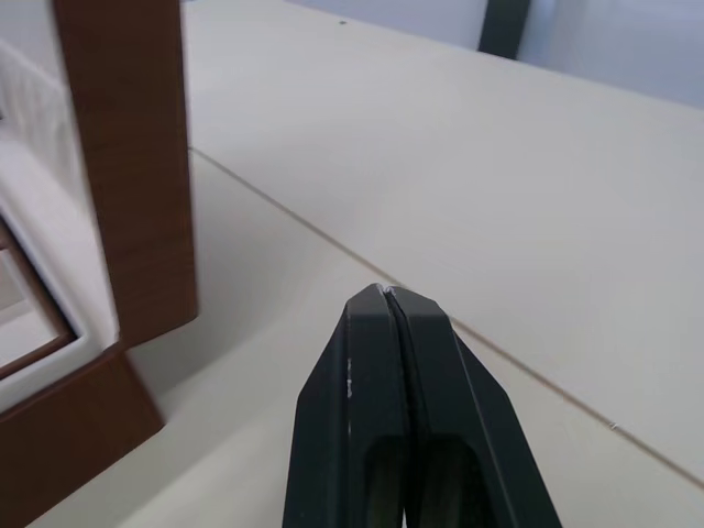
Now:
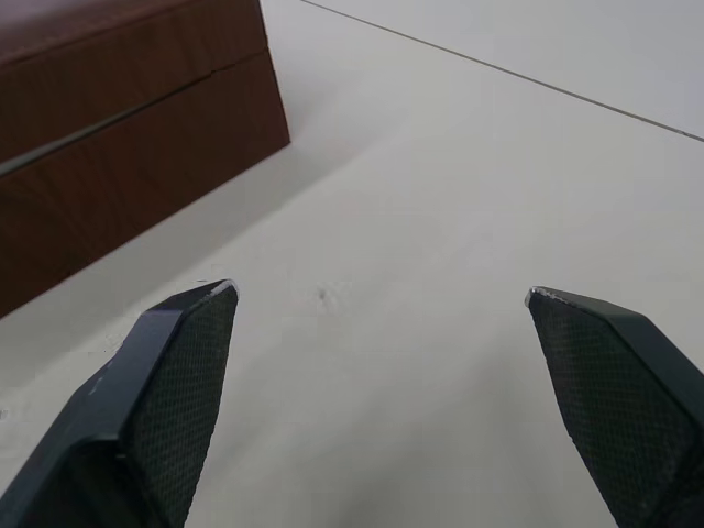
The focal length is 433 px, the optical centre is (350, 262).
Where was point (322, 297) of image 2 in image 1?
out of view
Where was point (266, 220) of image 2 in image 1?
out of view
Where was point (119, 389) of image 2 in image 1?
on the gripper
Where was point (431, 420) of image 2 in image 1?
out of view
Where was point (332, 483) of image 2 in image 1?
out of view
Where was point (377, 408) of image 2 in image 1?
out of view
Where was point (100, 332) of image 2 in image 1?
out of view
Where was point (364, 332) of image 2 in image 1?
out of view
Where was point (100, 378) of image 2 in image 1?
on the gripper
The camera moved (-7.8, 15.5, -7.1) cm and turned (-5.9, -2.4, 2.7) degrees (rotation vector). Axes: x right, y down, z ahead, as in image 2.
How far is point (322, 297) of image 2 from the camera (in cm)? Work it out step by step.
In image 1: out of view, so can't triangulate
Depth by eye ≈ 15.6 cm
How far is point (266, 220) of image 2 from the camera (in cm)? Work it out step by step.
In image 1: out of view, so can't triangulate
Depth by eye ≈ 19.0 cm
